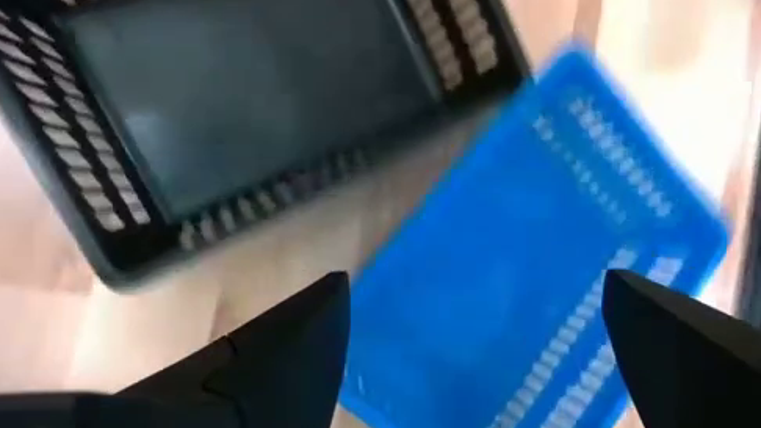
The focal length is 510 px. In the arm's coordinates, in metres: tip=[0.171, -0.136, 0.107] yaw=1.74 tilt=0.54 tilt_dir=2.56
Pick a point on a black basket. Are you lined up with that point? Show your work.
Black basket: at (215, 54)
Spot straight below the gripper: (386, 270)
Error right in the image ≈ -0.056 m
Error up in the image ≈ 0.083 m
Image right, in the arm's axes = (cos(yaw), sin(yaw)) = (cos(1.74), sin(1.74)) = (-0.168, 0.986)
Image up, in the arm's axes = (-sin(yaw), cos(yaw)) = (-0.986, -0.168)
Move = error right * image right + error up * image up = -0.056 * (-0.168, 0.986) + 0.083 * (-0.986, -0.168) = (-0.072, -0.069) m
Goal = tip + move = (0.171, -0.136) + (-0.072, -0.069) = (0.099, -0.205) m
Distance to move = sqrt((-0.072)^2 + (-0.069)^2) = 0.100 m
Lined up (within 0.02 m)? 0.100 >= 0.02, so no
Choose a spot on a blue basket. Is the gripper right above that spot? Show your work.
Blue basket: at (483, 383)
Spot straight below the gripper: (386, 270)
Error right in the image ≈ 0.062 m
Error up in the image ≈ -0.059 m
Image right, in the arm's axes = (cos(yaw), sin(yaw)) = (cos(1.74), sin(1.74)) = (-0.168, 0.986)
Image up, in the arm's axes = (-sin(yaw), cos(yaw)) = (-0.986, -0.168)
Move = error right * image right + error up * image up = 0.062 * (-0.168, 0.986) + (-0.059) * (-0.986, -0.168) = (0.048, 0.071) m
Goal = tip + move = (0.171, -0.136) + (0.048, 0.071) = (0.219, -0.065) m
Distance to move = sqrt(0.048^2 + 0.071^2) = 0.086 m
Lined up (within 0.02 m)? 0.086 >= 0.02, so no
